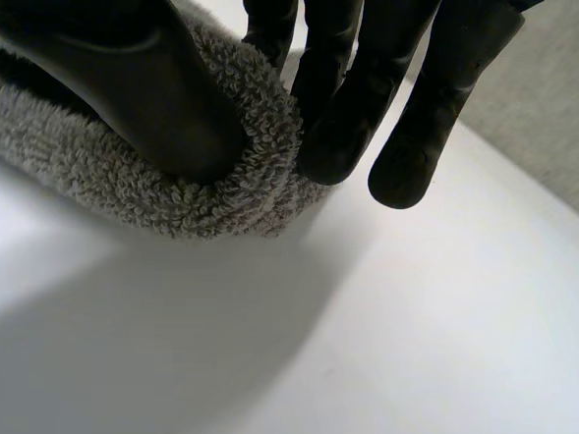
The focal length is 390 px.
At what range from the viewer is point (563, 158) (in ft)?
1.802

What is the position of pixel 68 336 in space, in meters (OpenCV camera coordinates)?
(-0.066, 0.036, 0.114)

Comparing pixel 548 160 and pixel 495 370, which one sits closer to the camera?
pixel 495 370

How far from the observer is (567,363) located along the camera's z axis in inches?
8.99

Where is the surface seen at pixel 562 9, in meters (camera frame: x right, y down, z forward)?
(0.349, -0.266, 0.497)

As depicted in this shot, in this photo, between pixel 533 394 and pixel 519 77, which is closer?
pixel 533 394

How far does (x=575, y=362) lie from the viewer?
23.3cm

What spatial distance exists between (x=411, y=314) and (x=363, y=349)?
0.132ft

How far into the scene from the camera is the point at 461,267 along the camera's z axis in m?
0.235

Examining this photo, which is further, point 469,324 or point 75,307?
point 469,324

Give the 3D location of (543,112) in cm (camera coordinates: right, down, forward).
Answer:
(35.3, -14.6, 54.3)

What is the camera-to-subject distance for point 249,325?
0.143 metres

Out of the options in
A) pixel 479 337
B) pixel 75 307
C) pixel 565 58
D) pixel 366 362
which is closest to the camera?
pixel 75 307

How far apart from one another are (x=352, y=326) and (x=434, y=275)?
0.248 feet

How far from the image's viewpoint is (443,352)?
7.28 inches

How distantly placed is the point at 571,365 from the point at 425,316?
10.8 cm

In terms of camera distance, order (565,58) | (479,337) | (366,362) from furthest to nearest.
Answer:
(565,58) > (479,337) > (366,362)

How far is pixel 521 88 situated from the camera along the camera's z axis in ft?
1.793

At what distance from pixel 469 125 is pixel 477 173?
0.639ft

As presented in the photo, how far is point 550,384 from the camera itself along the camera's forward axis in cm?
21.0

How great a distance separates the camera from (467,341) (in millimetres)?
199

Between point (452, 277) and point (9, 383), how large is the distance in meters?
0.209
